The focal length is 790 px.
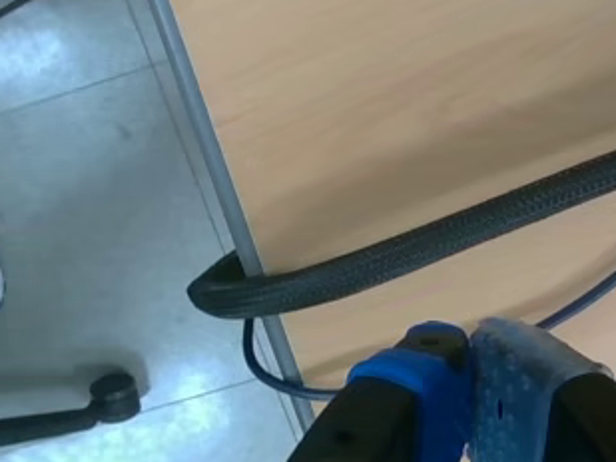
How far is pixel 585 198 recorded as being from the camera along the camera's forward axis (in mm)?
290

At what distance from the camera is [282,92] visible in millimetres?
314

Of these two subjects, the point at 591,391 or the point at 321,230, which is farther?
the point at 321,230

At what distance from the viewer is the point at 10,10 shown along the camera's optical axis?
3.291 ft

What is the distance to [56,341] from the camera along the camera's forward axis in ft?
3.668

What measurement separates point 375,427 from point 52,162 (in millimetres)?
1015

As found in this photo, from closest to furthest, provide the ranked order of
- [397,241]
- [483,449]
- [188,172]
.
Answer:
[483,449]
[397,241]
[188,172]

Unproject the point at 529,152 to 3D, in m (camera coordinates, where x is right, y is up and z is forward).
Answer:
(0.089, 0.032, 0.314)

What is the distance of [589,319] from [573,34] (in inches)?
4.73

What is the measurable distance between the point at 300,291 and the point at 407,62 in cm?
9.8

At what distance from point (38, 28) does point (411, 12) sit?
804mm

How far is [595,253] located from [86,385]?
0.944 m

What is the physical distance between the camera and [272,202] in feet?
1.069

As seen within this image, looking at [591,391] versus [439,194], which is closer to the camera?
[591,391]

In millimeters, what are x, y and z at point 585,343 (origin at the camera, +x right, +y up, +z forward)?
(123, -50, 335)

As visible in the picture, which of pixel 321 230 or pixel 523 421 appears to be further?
pixel 321 230

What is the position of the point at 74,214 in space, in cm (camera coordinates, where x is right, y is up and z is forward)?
(-29.9, 1.9, 106.7)

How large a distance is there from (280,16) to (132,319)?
852mm

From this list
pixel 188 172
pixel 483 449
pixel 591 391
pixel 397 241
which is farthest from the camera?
pixel 188 172

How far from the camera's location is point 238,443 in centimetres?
114.9

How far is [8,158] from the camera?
1.051 meters

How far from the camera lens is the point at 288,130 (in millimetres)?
318

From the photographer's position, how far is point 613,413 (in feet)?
0.302
